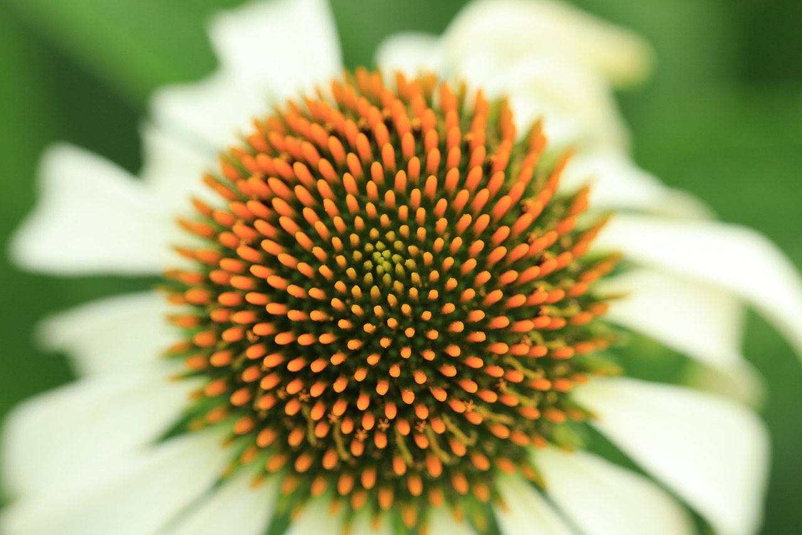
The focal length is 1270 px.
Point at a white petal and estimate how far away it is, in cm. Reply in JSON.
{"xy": [689, 446], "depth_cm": 10.0}
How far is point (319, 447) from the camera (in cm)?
9.7
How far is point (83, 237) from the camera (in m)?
0.110
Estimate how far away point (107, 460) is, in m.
0.104
